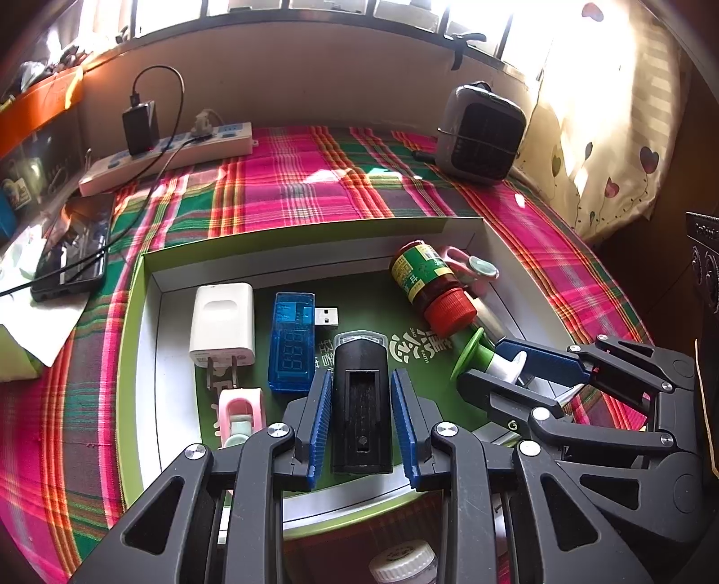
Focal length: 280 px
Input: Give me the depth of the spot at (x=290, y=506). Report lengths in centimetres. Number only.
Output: 9
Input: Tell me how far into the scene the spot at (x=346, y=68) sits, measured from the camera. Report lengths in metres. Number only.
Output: 0.34
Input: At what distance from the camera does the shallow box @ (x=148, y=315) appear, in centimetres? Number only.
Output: 12
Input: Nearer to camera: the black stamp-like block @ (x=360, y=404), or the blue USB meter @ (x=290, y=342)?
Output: black stamp-like block
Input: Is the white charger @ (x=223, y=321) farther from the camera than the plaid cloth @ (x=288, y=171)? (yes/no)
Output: no
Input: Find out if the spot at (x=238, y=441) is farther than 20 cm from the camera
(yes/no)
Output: no
